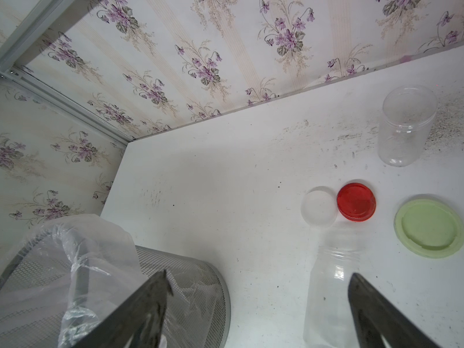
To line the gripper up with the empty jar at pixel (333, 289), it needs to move 13 cm right.
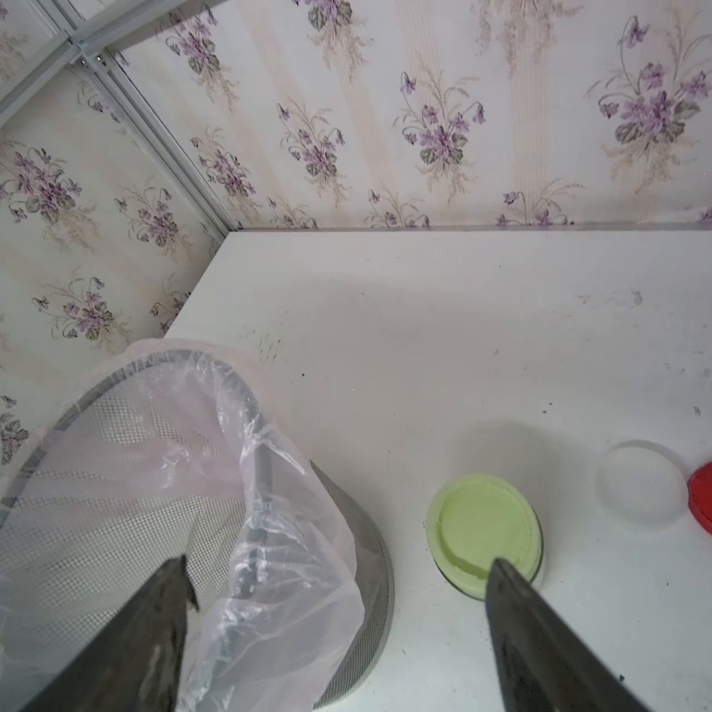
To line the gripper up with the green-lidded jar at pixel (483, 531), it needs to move 11 cm right.
